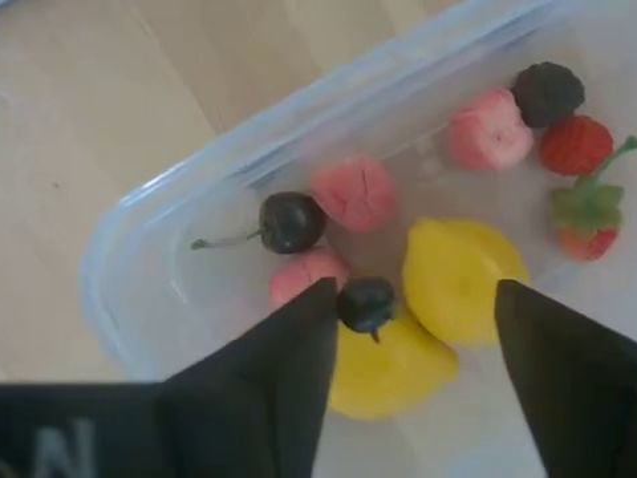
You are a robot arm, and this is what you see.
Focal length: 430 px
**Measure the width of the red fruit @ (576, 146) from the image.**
Looks like 1.0 inches.

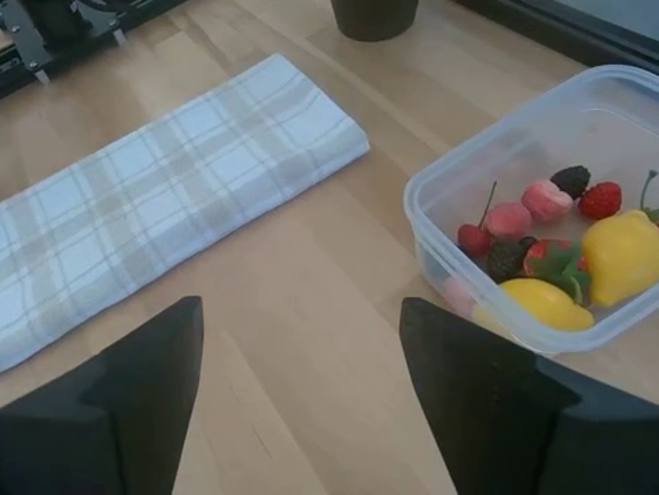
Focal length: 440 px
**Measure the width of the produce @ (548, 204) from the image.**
Looks like 1.1 inches.

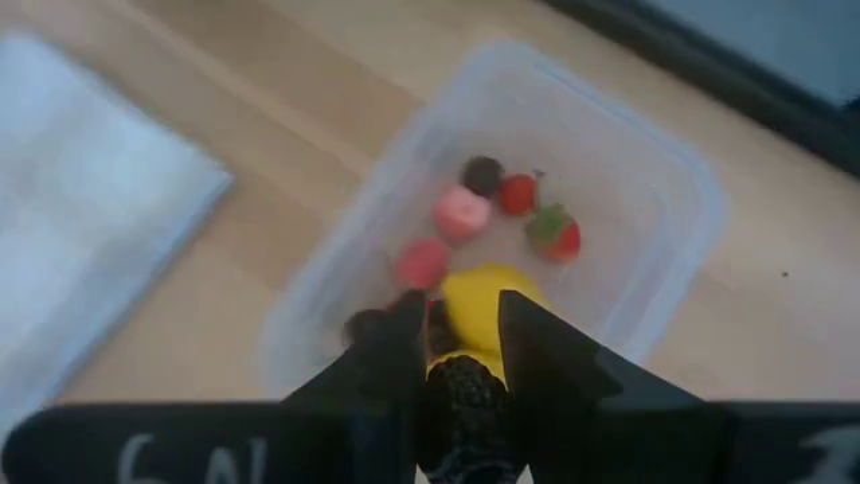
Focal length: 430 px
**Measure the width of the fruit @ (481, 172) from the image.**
Looks like 0.9 inches.

